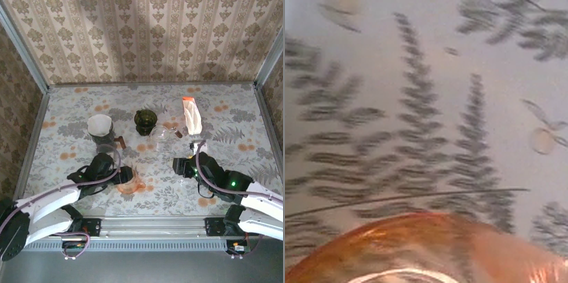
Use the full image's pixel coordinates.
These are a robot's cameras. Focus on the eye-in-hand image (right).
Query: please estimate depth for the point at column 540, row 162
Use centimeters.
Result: 16.6
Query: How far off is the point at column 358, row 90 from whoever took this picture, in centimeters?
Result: 13.6
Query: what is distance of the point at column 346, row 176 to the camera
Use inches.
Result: 5.2
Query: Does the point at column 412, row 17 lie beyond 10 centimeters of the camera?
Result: Yep.
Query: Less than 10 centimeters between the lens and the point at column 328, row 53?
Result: Nope.
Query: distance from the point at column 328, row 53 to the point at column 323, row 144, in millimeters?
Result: 22
